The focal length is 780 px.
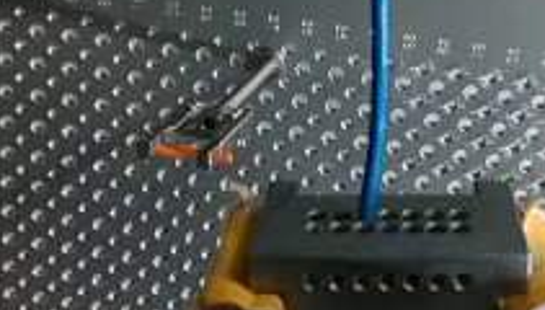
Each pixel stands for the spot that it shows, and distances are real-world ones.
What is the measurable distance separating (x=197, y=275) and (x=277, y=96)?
0.133m

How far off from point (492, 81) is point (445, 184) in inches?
2.74

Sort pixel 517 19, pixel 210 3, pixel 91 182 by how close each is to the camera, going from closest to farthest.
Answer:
pixel 517 19, pixel 210 3, pixel 91 182

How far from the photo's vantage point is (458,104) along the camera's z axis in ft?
1.461

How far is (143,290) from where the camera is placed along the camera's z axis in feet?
1.739

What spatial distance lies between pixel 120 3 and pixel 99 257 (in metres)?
0.168

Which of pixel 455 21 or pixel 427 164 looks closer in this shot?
pixel 455 21

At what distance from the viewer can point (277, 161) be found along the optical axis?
48.0cm

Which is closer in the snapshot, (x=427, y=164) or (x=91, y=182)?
(x=427, y=164)

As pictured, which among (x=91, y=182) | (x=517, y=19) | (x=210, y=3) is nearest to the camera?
(x=517, y=19)

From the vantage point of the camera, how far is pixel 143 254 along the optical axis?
521 millimetres

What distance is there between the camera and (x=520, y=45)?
42.6cm

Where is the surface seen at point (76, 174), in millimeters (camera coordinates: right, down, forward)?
(-122, 12, 512)

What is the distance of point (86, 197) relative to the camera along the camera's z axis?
516 millimetres

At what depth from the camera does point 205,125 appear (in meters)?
0.352

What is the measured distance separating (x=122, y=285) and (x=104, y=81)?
138mm

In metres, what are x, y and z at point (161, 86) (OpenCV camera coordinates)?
(-0.066, -0.041, 0.480)

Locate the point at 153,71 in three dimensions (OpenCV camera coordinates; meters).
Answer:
(-0.070, -0.050, 0.478)

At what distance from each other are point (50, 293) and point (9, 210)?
0.062 meters

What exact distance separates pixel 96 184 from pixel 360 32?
0.195 metres

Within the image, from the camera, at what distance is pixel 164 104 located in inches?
19.03

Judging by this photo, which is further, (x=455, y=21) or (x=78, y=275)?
(x=78, y=275)

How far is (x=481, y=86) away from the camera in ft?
1.441
